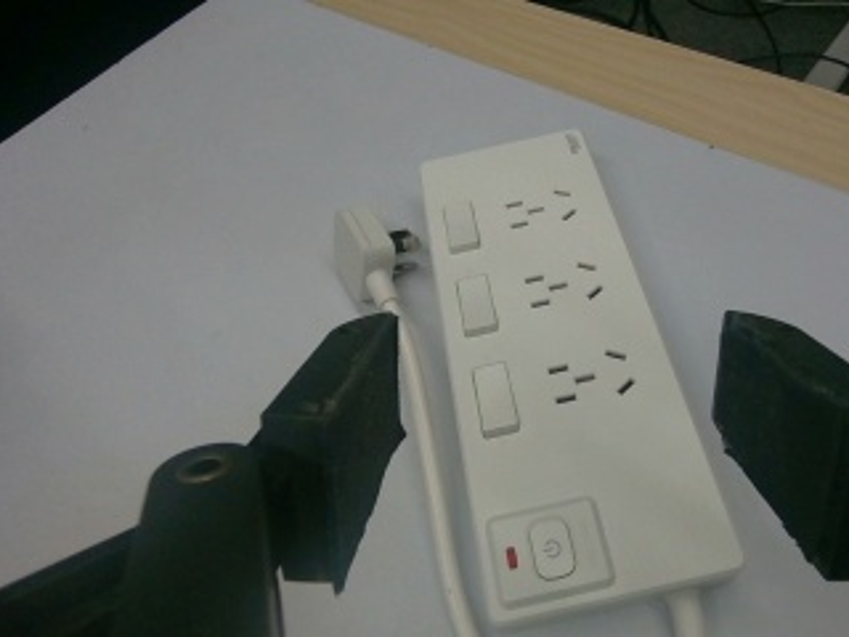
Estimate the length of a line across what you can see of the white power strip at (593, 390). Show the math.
Real size ~ 8.4 cm
Endpoints: (456, 416), (675, 376)
Size in the image = sqrt((675 - 456)**2 + (416 - 376)**2) = 223 px
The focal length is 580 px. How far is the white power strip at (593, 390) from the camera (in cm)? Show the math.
Depth = focal length * real size / size in the image = 580 * 8.4 / 223 = 21.8 cm
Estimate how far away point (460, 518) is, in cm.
22.4
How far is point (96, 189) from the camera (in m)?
0.347
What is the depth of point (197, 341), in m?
0.282
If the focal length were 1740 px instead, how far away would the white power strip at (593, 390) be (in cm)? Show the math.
Depth = focal length * real size / size in the image = 1740 * 8.4 / 223 = 65.5 cm
